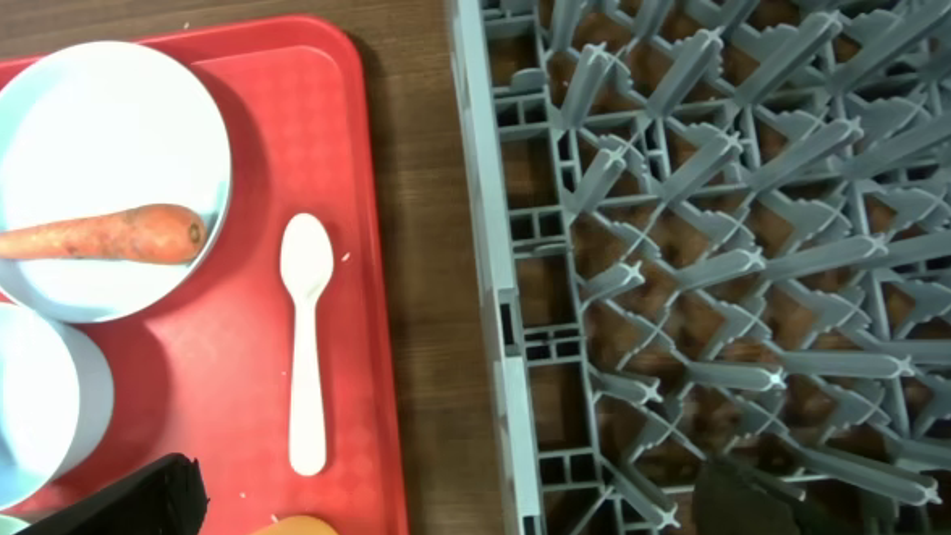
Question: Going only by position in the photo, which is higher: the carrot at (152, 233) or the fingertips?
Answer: the carrot at (152, 233)

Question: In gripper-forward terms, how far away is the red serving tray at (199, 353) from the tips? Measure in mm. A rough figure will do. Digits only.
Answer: 214

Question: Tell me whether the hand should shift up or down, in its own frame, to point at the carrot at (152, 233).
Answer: down

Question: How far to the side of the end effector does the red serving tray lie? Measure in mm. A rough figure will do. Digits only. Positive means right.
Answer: -158

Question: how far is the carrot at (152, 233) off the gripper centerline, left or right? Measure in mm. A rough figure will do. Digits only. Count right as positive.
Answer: -172

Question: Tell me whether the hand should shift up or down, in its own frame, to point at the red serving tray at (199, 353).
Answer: down

